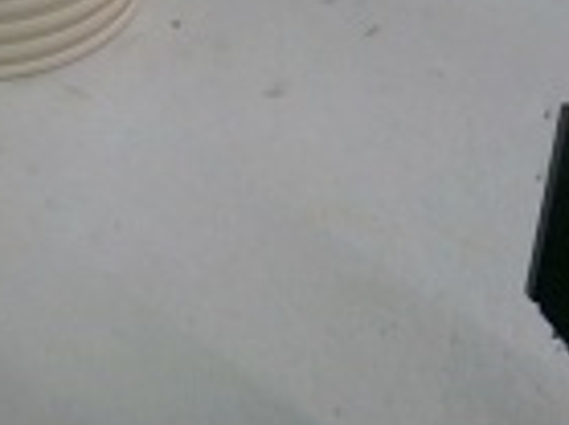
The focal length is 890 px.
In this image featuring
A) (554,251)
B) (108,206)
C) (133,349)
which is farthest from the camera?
(108,206)

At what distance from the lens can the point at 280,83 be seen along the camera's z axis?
0.639 feet

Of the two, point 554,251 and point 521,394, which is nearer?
point 554,251

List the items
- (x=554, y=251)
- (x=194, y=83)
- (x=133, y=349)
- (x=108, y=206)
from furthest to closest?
(x=194, y=83), (x=108, y=206), (x=133, y=349), (x=554, y=251)

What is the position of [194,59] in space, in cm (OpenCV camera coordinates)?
(-2.0, -3.4, 19.7)

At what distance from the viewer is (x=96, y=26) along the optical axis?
0.19 meters

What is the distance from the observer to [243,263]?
159mm

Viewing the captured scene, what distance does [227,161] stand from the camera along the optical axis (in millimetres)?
176

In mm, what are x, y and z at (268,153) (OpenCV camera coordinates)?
(-4, -12, 180)

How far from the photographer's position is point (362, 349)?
0.15 metres

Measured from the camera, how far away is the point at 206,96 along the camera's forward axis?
189 mm

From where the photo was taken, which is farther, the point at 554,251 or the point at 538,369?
the point at 538,369

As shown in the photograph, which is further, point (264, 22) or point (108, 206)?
point (264, 22)

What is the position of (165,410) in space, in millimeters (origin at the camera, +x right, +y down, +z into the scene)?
(-18, 31, 137)

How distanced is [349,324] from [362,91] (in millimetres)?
62

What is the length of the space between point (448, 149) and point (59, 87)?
0.266 feet

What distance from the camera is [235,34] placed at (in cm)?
20.5

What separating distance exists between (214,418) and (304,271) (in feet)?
0.11

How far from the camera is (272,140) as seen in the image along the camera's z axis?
0.18m

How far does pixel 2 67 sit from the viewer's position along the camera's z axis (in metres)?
0.18

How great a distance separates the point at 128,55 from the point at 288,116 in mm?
39

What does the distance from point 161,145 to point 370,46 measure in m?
0.06
